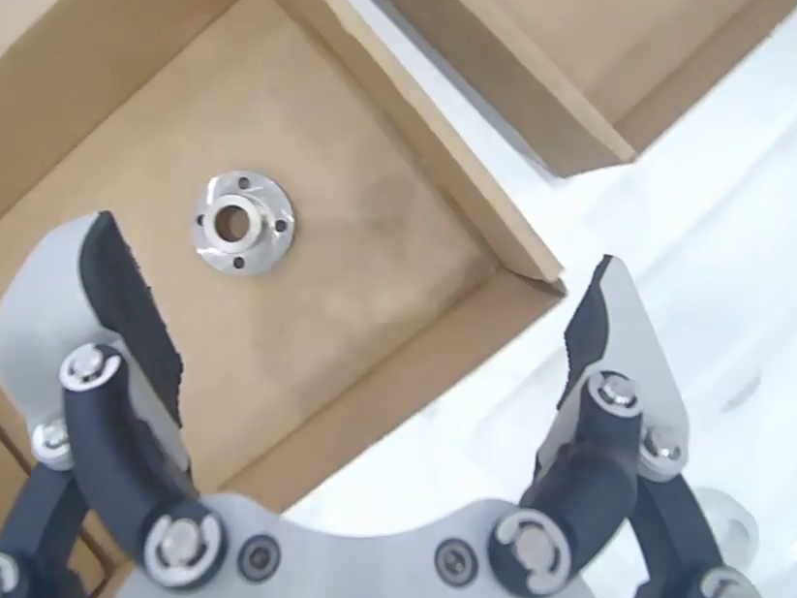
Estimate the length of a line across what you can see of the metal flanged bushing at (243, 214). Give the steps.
Physical size ≈ 5.5 cm
Edges: (243, 171), (243, 274)
Size in pixels = 274 - 171 = 103 px
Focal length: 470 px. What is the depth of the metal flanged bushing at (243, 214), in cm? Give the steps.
Depth = focal length · physical size / size in pixels = 470 · 5.5 / 103 = 25.1 cm
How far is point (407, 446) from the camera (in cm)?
25.1
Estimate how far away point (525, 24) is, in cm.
23.7
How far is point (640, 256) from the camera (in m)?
0.24
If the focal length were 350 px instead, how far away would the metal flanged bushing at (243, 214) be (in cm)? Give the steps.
Depth = focal length · physical size / size in pixels = 350 · 5.5 / 103 = 18.7 cm
